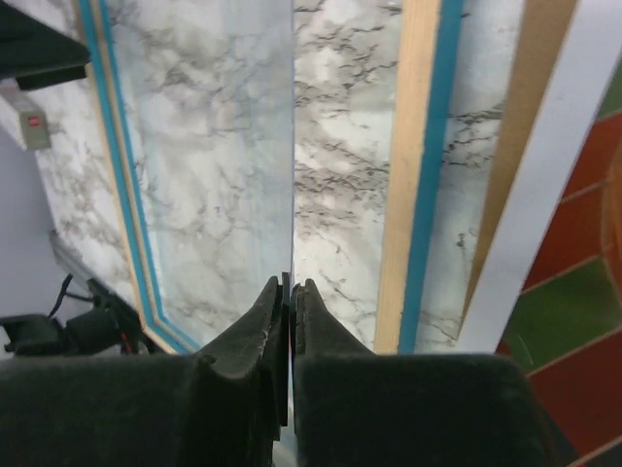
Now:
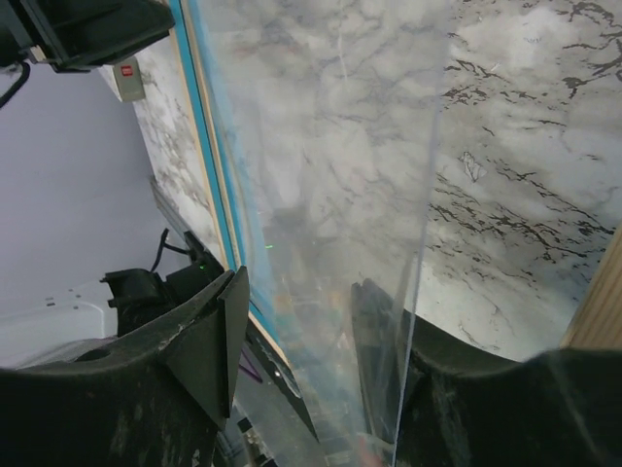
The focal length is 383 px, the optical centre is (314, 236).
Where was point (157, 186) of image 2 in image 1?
[58, 239]
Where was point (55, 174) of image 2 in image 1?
out of view
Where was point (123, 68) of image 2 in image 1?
[30, 119]
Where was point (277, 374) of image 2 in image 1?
hidden
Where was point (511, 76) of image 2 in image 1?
[319, 86]
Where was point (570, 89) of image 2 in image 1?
[347, 90]
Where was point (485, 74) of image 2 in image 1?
[307, 87]
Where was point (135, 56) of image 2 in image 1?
[44, 107]
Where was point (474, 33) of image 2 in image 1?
[298, 64]
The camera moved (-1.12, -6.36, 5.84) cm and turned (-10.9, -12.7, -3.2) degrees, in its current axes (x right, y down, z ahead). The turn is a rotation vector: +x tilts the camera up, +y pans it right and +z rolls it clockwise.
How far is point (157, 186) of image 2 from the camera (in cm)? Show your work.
Same point in image 1: (58, 239)
Lens distortion: small
Corrected for the turn = (58, 239) rotated by (10.9, 12.7, 3.2) degrees = (165, 158)
Parallax in y = 158 - 186 = -28 px
Pixels from centre = 158 - 236 = -78 px
Depth = (focal length * move down - pixels from centre * move ahead) / parallax = (383 * (-6.36) - (-78) * 5.84) / (-28) = (-2435.88 - (-455.52)) / (-28) = -1980.36 / (-28) = 70.7 cm
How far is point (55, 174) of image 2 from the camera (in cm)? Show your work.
Same point in image 1: out of view, so can't triangulate
Depth: about 65.2 cm
